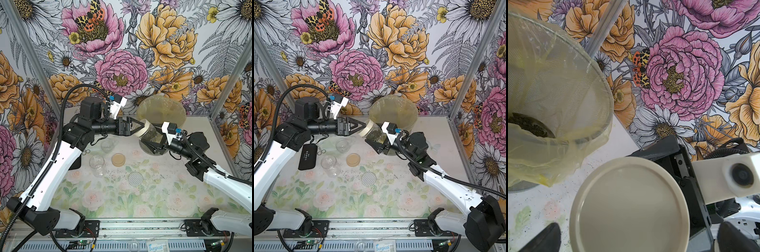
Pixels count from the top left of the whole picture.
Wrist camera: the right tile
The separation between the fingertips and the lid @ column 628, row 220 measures 0.016 meters.
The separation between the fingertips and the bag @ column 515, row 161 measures 0.190 meters.
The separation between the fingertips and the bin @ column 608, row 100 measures 0.305 meters.
